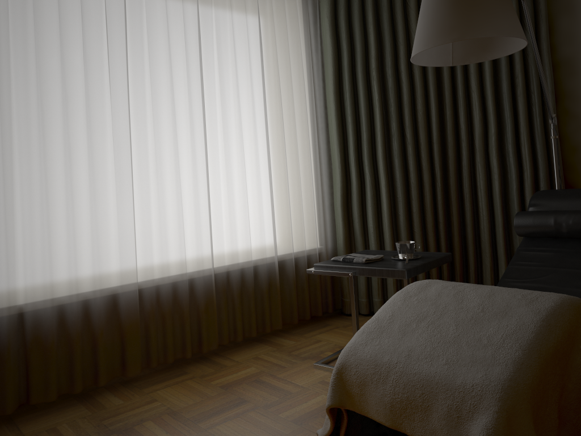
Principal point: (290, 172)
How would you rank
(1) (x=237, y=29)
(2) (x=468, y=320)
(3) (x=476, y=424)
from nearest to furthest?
1. (3) (x=476, y=424)
2. (2) (x=468, y=320)
3. (1) (x=237, y=29)

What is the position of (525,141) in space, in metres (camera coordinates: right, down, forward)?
(1.57, -0.21, 3.34)

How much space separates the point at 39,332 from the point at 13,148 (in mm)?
832

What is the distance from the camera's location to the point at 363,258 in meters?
2.43

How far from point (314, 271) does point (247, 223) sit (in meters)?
0.65

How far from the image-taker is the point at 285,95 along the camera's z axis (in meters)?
3.31

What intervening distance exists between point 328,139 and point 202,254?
126cm

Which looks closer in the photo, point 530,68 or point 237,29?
point 237,29

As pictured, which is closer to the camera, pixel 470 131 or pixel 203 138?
pixel 203 138

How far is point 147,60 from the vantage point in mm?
2678

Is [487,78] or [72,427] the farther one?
[487,78]

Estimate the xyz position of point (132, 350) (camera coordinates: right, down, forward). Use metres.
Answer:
(-0.78, 0.88, 2.48)

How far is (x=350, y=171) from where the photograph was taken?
11.3 feet

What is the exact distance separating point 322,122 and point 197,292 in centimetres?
144

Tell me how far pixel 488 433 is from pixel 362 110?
2.41 m

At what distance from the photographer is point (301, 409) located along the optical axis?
2070mm

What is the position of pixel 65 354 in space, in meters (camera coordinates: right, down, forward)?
(-1.04, 0.84, 2.32)

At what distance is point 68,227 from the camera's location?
233 cm

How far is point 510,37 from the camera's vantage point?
2089 mm

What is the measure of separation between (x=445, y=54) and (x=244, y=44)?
4.35ft

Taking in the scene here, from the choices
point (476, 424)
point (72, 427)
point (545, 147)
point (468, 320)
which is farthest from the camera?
point (545, 147)

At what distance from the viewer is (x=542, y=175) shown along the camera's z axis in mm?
3315

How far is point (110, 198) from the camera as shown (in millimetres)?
2515
